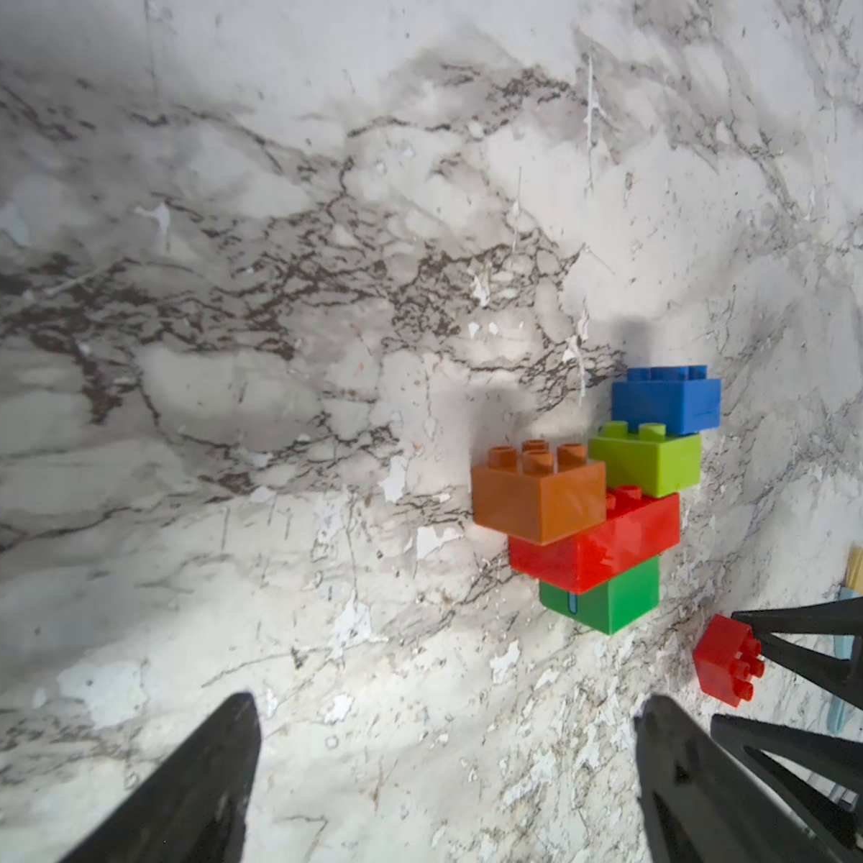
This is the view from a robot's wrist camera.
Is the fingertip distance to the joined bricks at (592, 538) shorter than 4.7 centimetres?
No.

